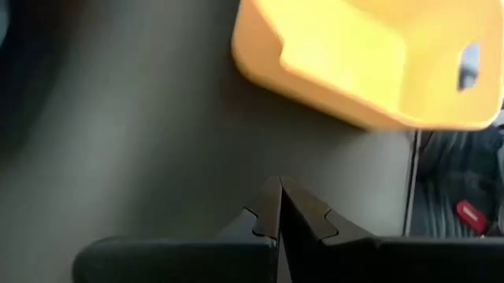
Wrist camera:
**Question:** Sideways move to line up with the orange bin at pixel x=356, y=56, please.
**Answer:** 12.8 cm to the right

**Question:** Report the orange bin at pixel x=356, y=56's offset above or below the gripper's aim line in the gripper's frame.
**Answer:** 5.0 cm up

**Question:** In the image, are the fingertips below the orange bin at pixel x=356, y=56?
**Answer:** yes

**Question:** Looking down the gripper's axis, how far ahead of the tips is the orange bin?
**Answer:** 27.2 cm

